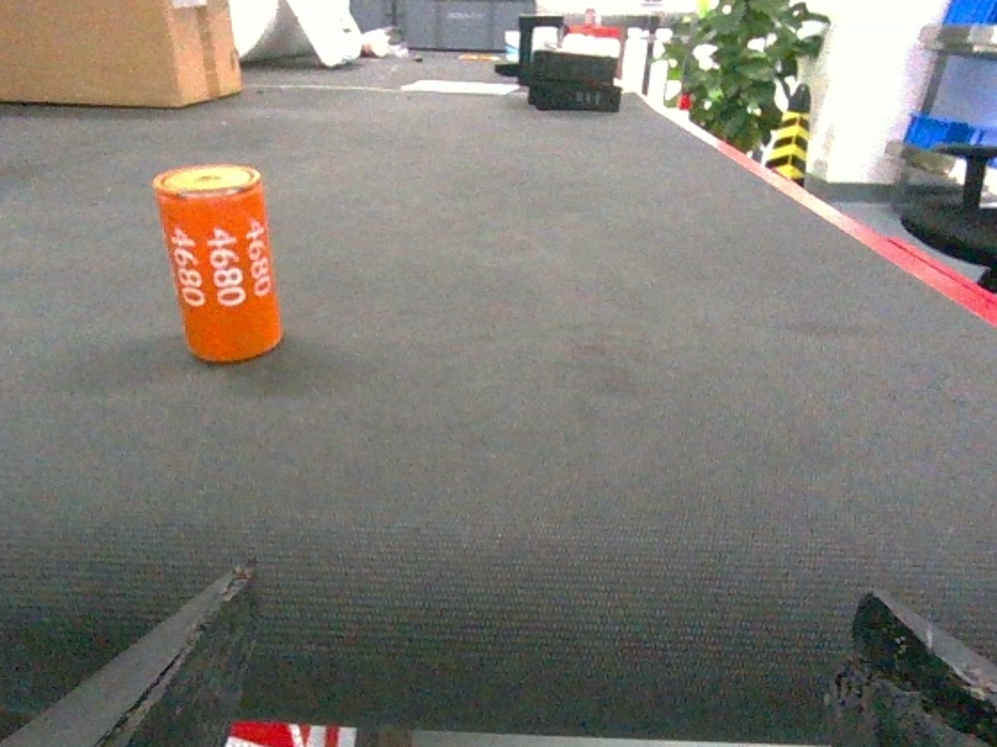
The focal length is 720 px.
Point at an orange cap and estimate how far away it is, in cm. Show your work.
Pixel: (218, 262)
Edge pixels: (205, 165), (234, 363)
Apparent size = √((234 − 205)² + (363 − 165)²) = 200 px
Real size ≈ 9.1 cm
Depth = focal length × real size / apparent size = 720 × 9.1 / 200 = 32.8 cm
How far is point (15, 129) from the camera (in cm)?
91.0
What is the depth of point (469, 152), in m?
0.84
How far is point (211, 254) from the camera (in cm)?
31.3
